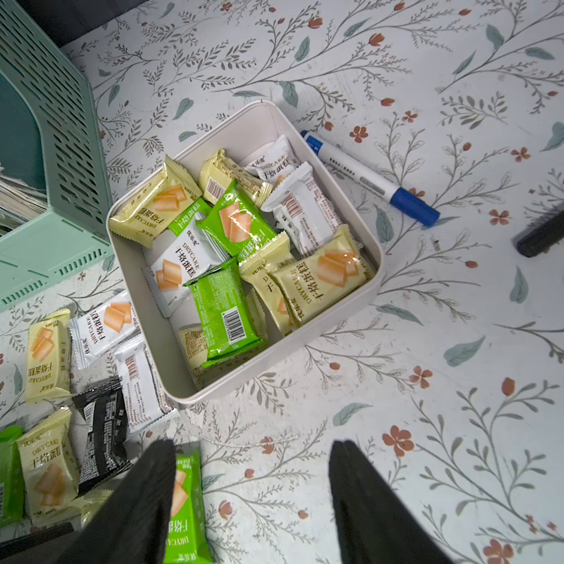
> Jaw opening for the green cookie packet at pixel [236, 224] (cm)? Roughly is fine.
about 5 centimetres
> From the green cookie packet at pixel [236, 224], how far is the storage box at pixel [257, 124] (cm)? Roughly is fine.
about 10 centimetres
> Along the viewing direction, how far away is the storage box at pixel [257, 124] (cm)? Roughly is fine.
about 30 centimetres
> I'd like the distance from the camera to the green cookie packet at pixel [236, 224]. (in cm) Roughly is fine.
about 28 centimetres
